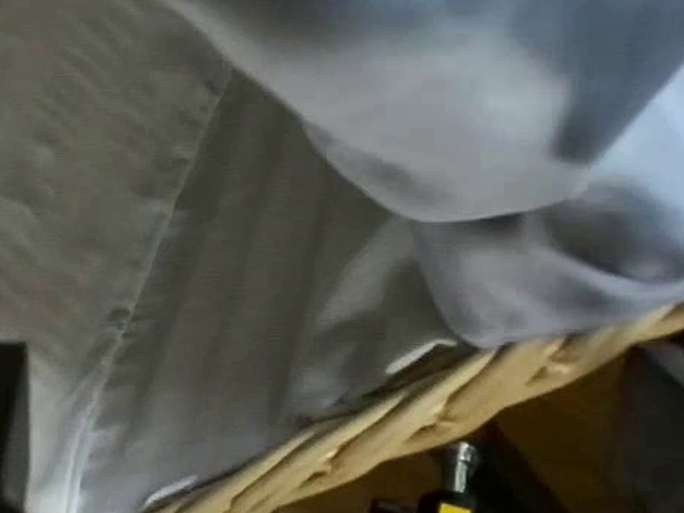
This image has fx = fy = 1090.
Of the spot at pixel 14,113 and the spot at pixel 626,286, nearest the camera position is the spot at pixel 626,286.
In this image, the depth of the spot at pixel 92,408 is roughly 46 cm.
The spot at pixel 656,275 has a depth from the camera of 25 cm.
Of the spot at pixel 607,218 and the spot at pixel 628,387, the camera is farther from the spot at pixel 607,218.
